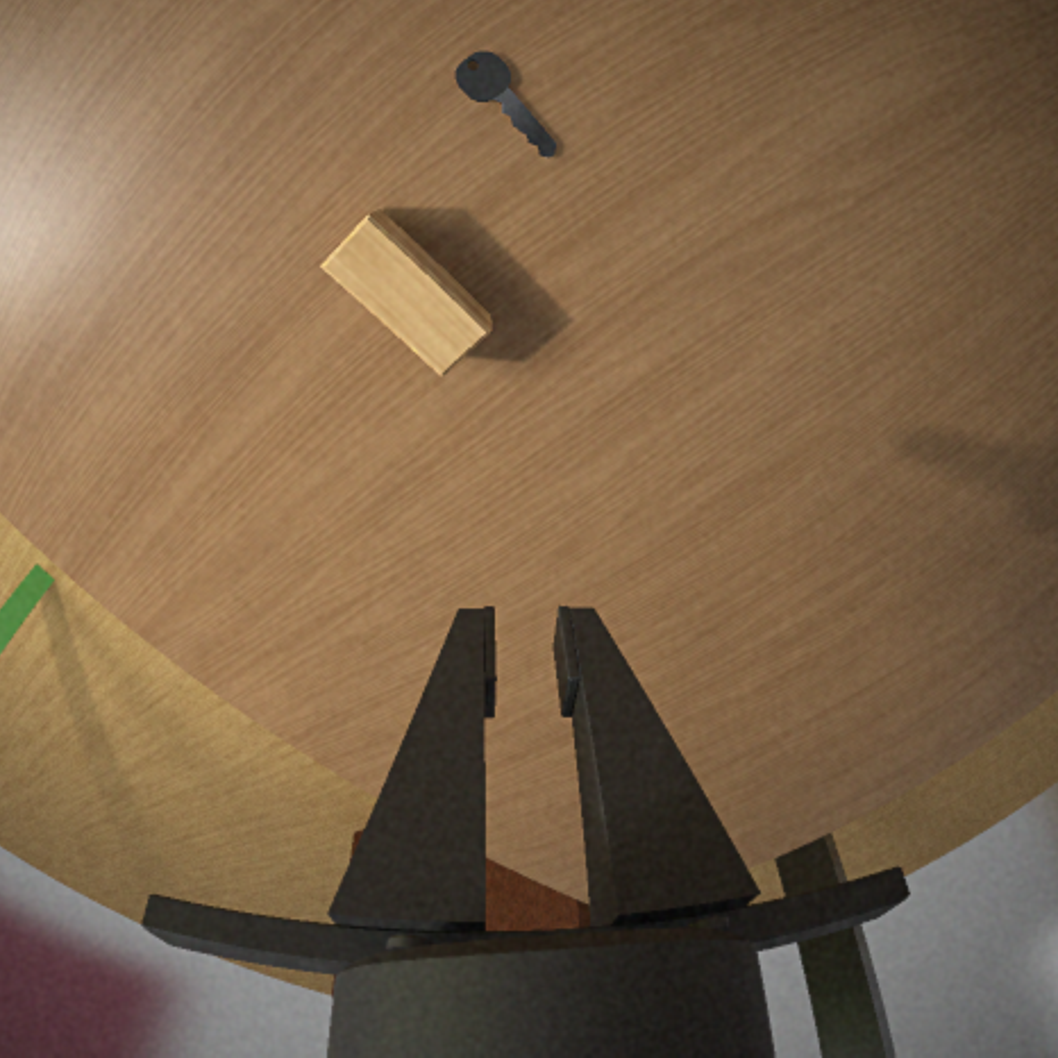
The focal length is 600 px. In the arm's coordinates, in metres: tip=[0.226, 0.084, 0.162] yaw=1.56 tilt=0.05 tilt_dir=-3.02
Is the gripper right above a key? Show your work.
Key: pixel (498, 89)
Spot straight below the gripper: (500, 375)
Error right in the picture ≈ -0.001 m
Error up in the picture ≈ 0.114 m
Picture right, in the arm's axes = (cos(yaw), sin(yaw)) = (cos(1.56), sin(1.56)) = (0.011, 1.000)
Picture up, in the arm's axes = (-sin(yaw), cos(yaw)) = (-1.000, 0.011)
Move = error right × picture right + error up × picture up = -0.001 × (0.011, 1.000) + 0.114 × (-1.000, 0.011) = (-0.114, 0.000) m
New position = tip + move = (0.226, 0.084) + (-0.114, 0.000) = (0.112, 0.084) m
Distance to move = √((-0.114)² + 0.000²) = 0.114 m
Lined up (within 0.02 m)? 0.114 ≥ 0.02, so no
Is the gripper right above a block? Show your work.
Block: pixel (409, 291)
Spot straight below the gripper: (500, 375)
Error right in the picture ≈ -0.032 m
Error up in the picture ≈ 0.042 m
Picture right, in the arm's axes = (cos(yaw), sin(yaw)) = (cos(1.56), sin(1.56)) = (0.011, 1.000)
Picture up, in the arm's axes = (-sin(yaw), cos(yaw)) = (-1.000, 0.011)
Move = error right × picture right + error up × picture up = -0.032 × (0.011, 1.000) + 0.042 × (-1.000, 0.011) = (-0.042, -0.032) m
New position = tip + move = (0.226, 0.084) + (-0.042, -0.032) = (0.184, 0.052) m
Distance to move = √((-0.042)² + (-0.032)²) = 0.053 m
Lined up (within 0.02 m)? 0.053 ≥ 0.02, so no
